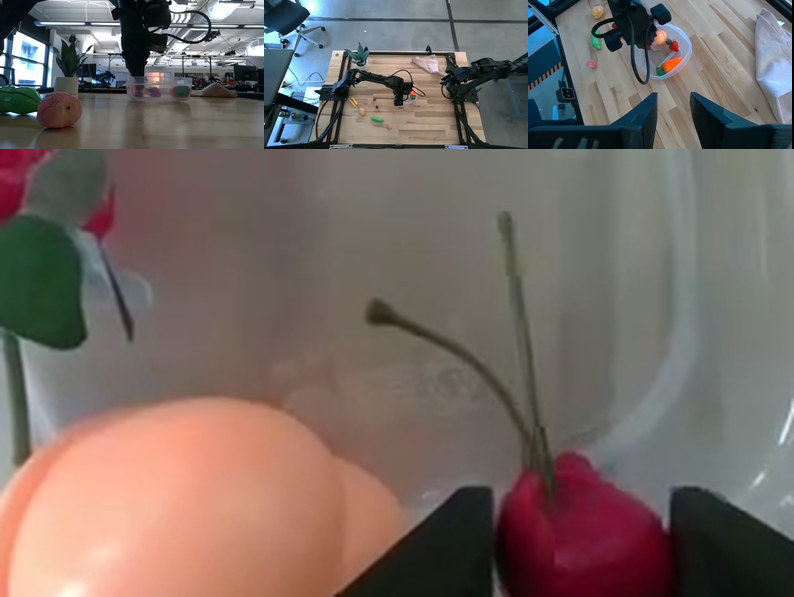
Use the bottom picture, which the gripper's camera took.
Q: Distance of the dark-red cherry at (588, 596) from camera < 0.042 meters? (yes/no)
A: no
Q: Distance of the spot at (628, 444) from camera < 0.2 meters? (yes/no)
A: yes
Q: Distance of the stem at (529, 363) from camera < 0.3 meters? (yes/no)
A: yes
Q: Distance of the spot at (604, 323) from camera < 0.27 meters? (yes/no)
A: yes
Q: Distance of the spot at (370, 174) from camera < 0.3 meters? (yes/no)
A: yes
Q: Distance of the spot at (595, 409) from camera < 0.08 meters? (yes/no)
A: no
